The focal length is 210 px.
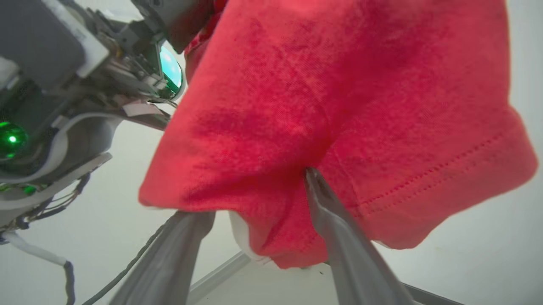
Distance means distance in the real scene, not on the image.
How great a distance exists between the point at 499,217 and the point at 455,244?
12.3 cm

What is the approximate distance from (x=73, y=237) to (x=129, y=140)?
289 millimetres

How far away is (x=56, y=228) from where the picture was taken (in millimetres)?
483

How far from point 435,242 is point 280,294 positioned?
555 mm

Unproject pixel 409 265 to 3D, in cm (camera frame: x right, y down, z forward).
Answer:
(42.3, 30.3, 62.3)

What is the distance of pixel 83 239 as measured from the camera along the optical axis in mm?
520

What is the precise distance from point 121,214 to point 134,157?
0.167m

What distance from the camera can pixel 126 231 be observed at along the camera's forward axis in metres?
0.586

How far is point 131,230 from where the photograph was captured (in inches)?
23.34

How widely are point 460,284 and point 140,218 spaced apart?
0.930 metres

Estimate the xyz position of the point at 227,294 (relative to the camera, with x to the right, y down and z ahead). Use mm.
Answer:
(-184, 513, 828)

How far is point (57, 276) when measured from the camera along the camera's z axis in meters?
0.464

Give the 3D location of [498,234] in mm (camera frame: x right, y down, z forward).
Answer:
(533, 157, 457)

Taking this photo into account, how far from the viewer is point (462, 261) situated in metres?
0.523

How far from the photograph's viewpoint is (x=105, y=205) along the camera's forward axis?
0.551 m

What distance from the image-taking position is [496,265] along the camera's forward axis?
1.553 feet

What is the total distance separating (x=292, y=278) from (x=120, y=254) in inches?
24.66

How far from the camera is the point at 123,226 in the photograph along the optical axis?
0.580 meters
